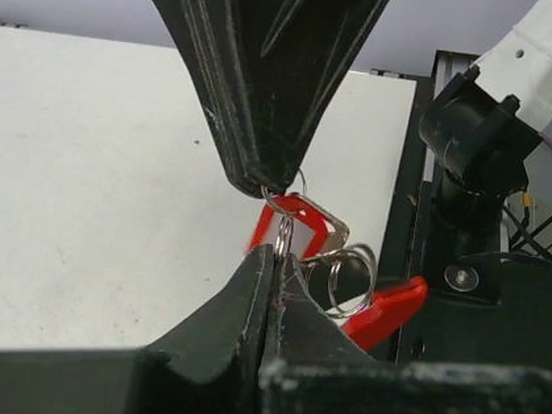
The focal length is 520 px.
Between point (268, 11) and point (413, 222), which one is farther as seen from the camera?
point (413, 222)

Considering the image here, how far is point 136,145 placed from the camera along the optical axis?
61.7 cm

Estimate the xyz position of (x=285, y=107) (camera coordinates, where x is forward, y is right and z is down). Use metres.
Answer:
(0.150, 0.003, -0.029)

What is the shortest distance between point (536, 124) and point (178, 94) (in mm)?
450

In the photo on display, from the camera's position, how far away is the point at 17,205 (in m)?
0.559

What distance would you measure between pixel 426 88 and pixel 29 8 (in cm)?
65.8

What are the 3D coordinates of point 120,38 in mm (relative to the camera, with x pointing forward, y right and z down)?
(851, -254, -275)

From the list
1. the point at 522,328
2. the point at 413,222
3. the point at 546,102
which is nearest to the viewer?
the point at 546,102

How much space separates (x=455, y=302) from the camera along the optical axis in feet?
1.487

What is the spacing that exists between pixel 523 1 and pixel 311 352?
27.52 inches

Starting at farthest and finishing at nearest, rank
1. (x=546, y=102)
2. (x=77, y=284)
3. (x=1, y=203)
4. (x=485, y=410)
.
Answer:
(x=1, y=203) → (x=77, y=284) → (x=546, y=102) → (x=485, y=410)

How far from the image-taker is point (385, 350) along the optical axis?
432 millimetres

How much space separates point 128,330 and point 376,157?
323 millimetres

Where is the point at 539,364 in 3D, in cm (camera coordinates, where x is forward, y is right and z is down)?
(40.9, 21.2, 12.7)

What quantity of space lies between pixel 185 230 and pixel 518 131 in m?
0.319

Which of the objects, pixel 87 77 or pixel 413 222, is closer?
pixel 413 222

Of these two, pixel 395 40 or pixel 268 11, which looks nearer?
pixel 268 11

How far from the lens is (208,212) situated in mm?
540

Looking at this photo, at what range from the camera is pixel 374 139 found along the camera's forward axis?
61.2 centimetres

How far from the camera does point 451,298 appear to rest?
1.496 ft

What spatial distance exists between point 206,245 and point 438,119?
9.68 inches

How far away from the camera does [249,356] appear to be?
3.04 inches

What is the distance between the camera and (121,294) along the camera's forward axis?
475mm
